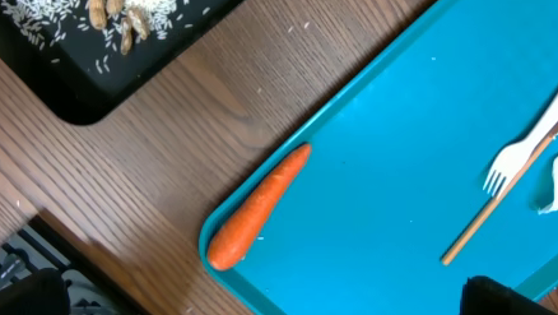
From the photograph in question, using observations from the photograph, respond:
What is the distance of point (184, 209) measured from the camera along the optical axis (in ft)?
1.230

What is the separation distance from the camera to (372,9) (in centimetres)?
34.1

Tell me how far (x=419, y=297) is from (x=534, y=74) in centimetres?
23.9

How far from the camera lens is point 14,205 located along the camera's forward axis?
35.8 centimetres

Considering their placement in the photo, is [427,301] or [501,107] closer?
[501,107]

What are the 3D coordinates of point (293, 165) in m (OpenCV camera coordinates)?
(0.012, 0.006, 0.358)

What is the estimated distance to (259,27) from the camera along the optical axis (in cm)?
33.5

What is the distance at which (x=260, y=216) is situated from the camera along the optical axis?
14.20 inches

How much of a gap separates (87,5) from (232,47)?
4.59 inches

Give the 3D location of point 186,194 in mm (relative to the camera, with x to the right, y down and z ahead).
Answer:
(-83, 33, 371)

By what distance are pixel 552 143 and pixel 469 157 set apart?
3.10 inches

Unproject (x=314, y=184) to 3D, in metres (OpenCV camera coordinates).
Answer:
(0.031, 0.024, 0.379)

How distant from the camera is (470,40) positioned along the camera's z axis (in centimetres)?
35.5

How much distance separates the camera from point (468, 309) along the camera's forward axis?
0.313 ft

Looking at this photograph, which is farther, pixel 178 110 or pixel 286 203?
pixel 286 203

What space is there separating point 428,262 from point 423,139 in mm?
127

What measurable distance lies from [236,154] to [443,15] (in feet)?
0.695

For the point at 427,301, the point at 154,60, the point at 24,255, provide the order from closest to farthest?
1. the point at 154,60
2. the point at 24,255
3. the point at 427,301

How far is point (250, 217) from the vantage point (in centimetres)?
35.9

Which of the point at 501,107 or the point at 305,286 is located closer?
the point at 501,107

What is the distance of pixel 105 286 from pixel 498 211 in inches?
14.89

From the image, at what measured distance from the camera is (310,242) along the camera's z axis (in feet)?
1.300

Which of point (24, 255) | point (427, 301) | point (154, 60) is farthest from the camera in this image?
point (427, 301)
